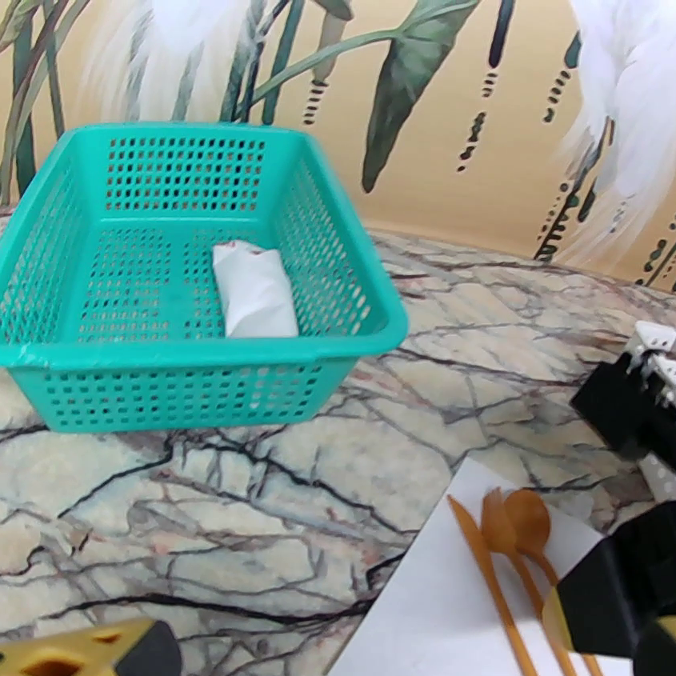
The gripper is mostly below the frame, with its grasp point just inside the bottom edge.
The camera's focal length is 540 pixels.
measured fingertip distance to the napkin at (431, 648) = 0.212 metres.
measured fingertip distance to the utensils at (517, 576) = 0.260 metres.
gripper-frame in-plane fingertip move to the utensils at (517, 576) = 0.083 metres right; 0.173 metres down.
